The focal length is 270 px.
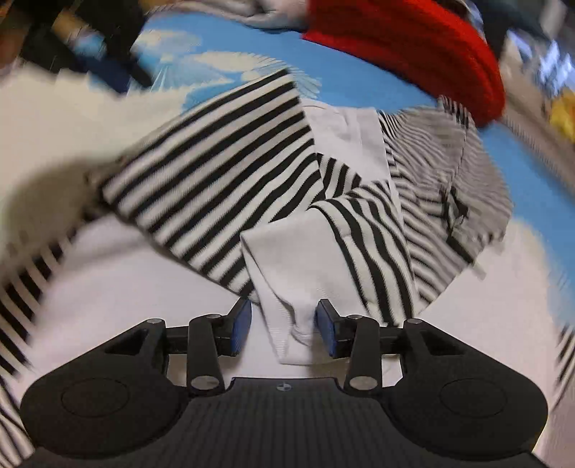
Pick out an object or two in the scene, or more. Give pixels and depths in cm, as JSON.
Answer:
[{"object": "white ribbed cuff", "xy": [291, 309], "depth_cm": 14.9}, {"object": "garment", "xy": [230, 169], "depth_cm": 19.2}]

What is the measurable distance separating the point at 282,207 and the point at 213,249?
0.060m

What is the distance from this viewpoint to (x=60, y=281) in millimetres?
130

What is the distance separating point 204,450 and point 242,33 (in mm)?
739

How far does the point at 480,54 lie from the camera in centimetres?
38.8

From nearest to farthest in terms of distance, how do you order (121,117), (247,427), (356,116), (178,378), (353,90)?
(247,427) < (178,378) < (121,117) < (356,116) < (353,90)

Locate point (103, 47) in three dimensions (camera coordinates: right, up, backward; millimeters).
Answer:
(-147, 157, -133)

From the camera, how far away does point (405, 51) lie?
1.666 ft

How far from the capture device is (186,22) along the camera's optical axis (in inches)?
21.49

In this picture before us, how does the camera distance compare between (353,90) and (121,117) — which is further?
(353,90)

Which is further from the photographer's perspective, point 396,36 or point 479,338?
point 396,36

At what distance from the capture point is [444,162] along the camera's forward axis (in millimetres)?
303

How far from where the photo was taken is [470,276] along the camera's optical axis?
0.207m

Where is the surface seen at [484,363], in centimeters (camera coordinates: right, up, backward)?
(5.5, -3.4, -5.4)

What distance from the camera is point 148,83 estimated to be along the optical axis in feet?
0.592

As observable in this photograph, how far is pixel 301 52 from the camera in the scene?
0.481 m

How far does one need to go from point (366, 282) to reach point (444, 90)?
0.656m

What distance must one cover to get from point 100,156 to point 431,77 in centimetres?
72.2
